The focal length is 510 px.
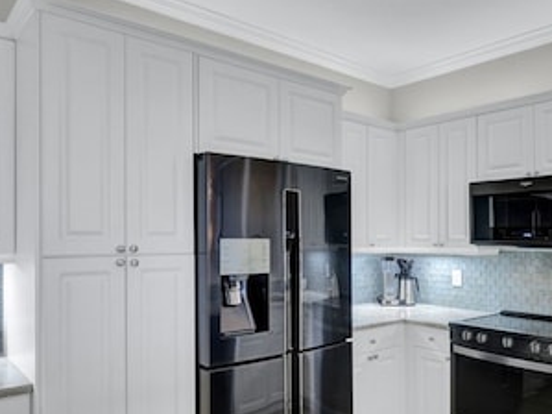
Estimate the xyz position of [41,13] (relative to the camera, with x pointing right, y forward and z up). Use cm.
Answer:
(-91, 214, 75)

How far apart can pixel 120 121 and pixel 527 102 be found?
2.42 metres

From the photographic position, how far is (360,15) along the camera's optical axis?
3.29 metres

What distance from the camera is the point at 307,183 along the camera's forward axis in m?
2.74

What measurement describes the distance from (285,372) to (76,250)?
1.18 m

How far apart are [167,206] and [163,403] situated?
0.90 m

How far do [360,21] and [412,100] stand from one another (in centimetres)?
121

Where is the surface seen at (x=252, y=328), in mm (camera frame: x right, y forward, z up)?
(-110, 2494, -604)

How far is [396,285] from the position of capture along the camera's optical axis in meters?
4.16

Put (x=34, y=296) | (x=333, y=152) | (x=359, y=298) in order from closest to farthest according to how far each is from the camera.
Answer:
(x=34, y=296) → (x=333, y=152) → (x=359, y=298)

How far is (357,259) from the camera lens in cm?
412

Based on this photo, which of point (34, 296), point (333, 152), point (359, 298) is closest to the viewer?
point (34, 296)

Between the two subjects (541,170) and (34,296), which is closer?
(34,296)

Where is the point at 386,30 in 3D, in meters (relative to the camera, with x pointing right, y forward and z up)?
(0.77, 3.50, 1.19)

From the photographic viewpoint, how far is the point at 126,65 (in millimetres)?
2318

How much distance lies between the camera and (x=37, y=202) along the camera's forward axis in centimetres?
207

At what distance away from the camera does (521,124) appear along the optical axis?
317cm

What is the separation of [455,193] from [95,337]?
8.32 ft

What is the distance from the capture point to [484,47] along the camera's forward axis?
370 cm

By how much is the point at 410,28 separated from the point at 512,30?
2.28ft

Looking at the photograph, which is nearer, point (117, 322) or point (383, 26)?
point (117, 322)

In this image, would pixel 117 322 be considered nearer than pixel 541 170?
Yes

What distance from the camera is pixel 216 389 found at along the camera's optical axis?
2.36 m
